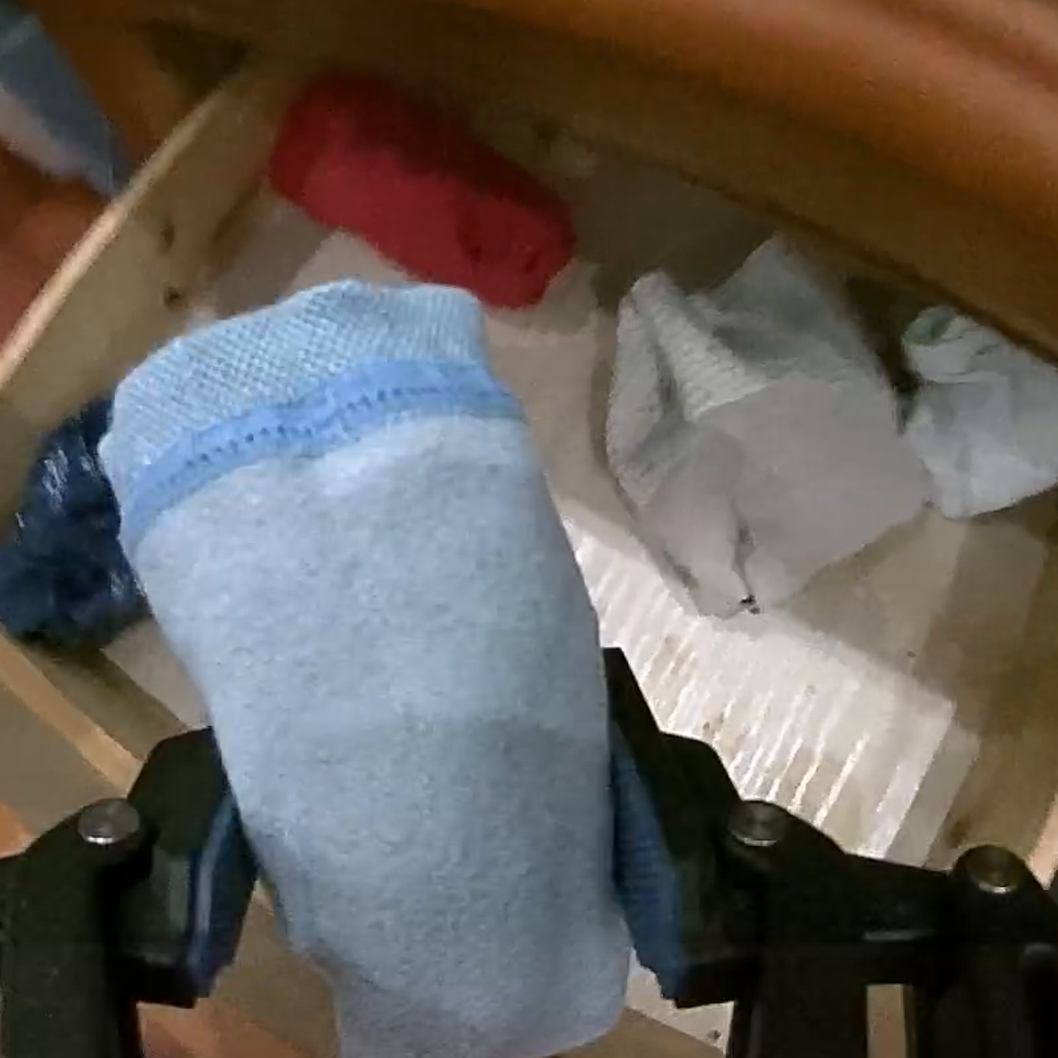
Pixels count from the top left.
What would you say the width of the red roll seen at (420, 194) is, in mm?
57
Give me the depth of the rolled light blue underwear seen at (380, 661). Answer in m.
0.081
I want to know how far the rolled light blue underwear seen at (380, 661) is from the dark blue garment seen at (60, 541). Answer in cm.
19.3
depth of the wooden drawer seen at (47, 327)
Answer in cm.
27.7
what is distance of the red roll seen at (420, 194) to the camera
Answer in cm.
27.2
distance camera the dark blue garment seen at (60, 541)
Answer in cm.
23.9
